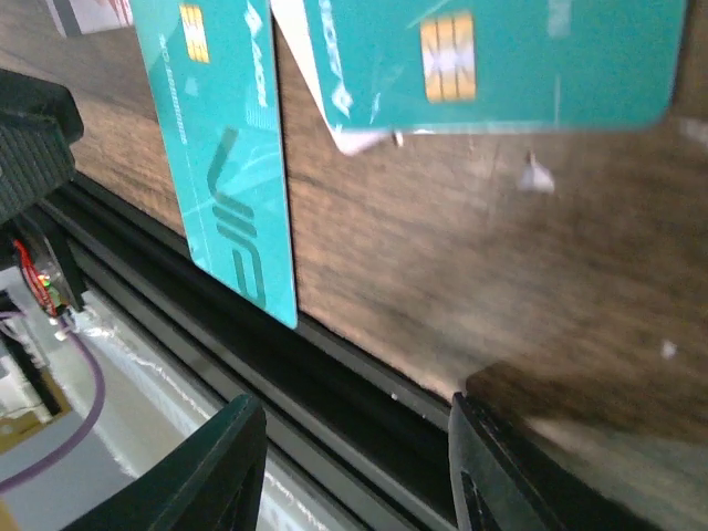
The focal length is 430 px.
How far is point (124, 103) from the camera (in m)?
0.137
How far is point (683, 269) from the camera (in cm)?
5.6
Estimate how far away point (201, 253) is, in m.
0.147
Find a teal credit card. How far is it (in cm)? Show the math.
Position in the image: (485, 65)
Opposite edges: (316, 65), (676, 65)
Apparent size = 676 − 316 = 360 px
Physical size ≈ 5.4 cm
Depth = focal length × physical size / apparent size = 430 × 5.4 / 360 = 6.5 cm
